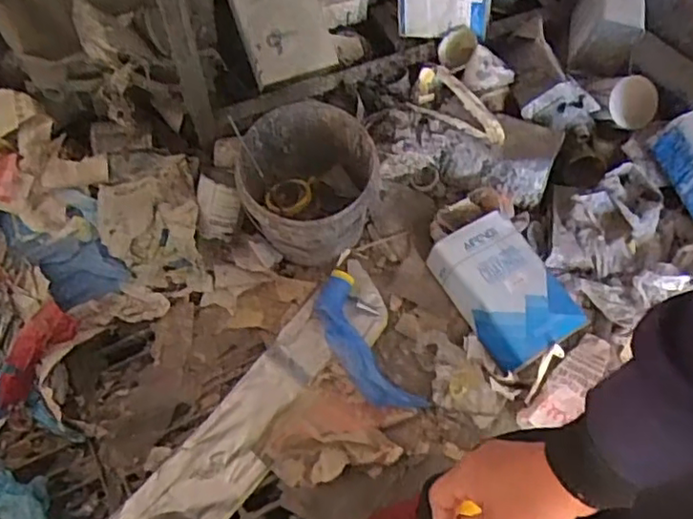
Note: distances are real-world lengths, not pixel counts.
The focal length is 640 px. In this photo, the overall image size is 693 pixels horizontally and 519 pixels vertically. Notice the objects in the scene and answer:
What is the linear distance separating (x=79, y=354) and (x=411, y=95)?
87.3cm

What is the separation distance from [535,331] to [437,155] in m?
0.413

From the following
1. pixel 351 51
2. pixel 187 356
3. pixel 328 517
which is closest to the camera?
pixel 328 517

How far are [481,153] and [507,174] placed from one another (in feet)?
0.224

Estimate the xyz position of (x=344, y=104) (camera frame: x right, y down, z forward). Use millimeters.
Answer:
(-5, -342, 1414)

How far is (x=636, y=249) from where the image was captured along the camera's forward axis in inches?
48.72

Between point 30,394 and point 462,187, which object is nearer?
point 30,394

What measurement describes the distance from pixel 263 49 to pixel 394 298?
22.94 inches

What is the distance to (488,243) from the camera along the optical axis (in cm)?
127.8

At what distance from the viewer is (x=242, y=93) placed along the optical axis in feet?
4.669

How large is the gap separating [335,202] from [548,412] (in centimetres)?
61.0

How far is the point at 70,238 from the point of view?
1356 mm

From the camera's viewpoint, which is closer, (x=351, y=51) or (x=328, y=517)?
(x=328, y=517)

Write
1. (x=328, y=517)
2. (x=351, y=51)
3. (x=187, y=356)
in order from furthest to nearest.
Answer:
(x=351, y=51) > (x=187, y=356) > (x=328, y=517)

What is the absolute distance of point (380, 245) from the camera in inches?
54.60

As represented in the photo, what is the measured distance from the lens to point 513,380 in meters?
1.231

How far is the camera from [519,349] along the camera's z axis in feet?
3.955

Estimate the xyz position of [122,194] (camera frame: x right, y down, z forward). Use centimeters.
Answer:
(-47.0, -13.7, 134.5)

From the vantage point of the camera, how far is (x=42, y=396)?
3.923ft

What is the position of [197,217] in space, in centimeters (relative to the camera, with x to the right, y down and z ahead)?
(-30.3, -8.4, 129.8)

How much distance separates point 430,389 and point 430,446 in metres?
0.123

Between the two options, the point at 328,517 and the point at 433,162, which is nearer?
the point at 328,517

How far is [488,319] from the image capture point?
1.232 meters
